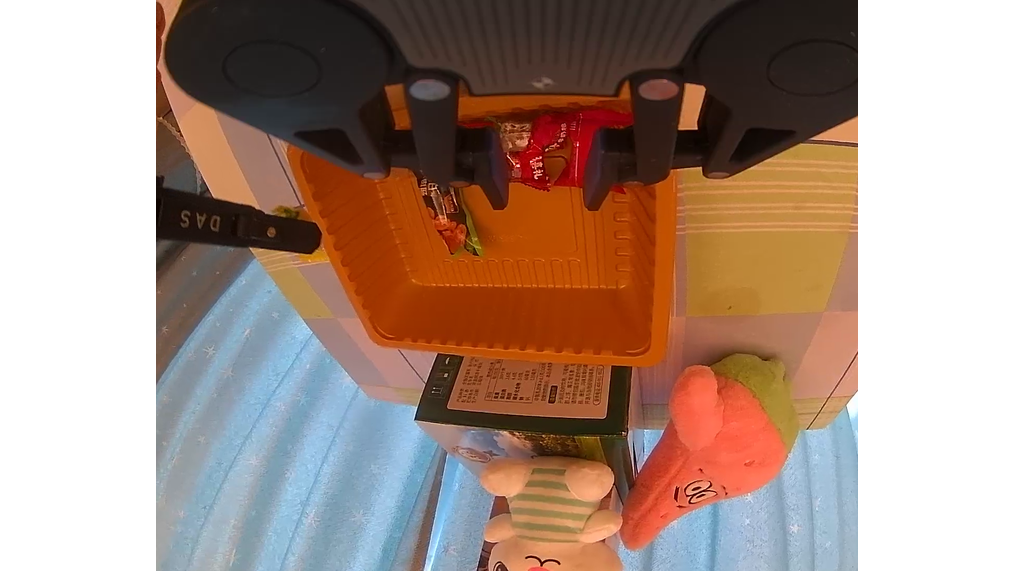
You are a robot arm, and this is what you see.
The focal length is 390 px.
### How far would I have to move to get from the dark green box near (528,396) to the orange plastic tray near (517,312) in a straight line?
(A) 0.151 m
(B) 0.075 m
(B)

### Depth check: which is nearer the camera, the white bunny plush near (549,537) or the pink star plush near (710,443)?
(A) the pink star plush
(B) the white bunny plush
(B)

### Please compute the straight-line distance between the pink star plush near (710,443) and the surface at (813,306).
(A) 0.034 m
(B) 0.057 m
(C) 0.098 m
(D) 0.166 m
(D)

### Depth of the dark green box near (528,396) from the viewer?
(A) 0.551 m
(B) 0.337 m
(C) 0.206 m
(B)

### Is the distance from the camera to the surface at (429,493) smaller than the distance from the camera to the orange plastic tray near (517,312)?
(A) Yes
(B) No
(B)

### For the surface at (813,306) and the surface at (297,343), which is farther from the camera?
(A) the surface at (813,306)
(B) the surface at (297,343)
(B)

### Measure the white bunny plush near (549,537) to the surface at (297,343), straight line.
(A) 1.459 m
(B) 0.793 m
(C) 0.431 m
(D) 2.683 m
(B)

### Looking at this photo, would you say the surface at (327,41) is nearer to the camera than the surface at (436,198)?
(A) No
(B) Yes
(B)

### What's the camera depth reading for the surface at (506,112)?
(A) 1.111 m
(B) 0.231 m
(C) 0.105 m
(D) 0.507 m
(B)

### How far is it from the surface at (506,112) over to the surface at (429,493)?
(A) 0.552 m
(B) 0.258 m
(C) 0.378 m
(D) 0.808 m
(A)

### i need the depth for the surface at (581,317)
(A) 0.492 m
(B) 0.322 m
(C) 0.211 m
(B)

